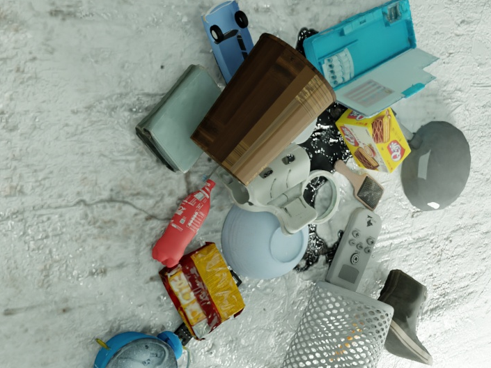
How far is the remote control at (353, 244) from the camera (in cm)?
116.6
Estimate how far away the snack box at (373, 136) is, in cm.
108.7
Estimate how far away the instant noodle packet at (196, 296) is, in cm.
97.0
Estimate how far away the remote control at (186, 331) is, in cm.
100.6
